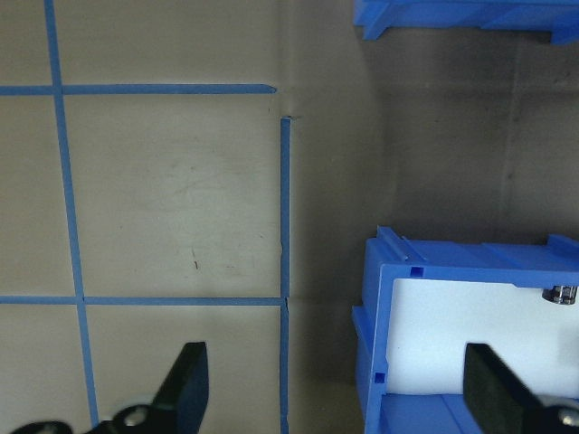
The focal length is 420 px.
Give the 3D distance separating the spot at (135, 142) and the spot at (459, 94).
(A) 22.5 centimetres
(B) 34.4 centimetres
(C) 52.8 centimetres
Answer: (B) 34.4 centimetres
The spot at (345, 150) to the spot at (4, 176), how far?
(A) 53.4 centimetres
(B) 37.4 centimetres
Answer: (B) 37.4 centimetres
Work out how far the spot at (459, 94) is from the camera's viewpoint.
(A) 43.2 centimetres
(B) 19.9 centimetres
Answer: (A) 43.2 centimetres
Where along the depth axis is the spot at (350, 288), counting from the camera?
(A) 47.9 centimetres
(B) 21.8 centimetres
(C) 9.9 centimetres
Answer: (A) 47.9 centimetres
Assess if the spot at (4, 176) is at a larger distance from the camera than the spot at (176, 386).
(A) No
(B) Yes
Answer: (B) Yes
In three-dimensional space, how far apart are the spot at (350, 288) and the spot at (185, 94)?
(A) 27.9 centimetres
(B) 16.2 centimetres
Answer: (A) 27.9 centimetres
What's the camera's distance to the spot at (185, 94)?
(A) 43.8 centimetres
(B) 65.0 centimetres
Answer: (A) 43.8 centimetres
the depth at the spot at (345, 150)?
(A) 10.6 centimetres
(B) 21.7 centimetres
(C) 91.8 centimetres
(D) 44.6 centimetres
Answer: (D) 44.6 centimetres
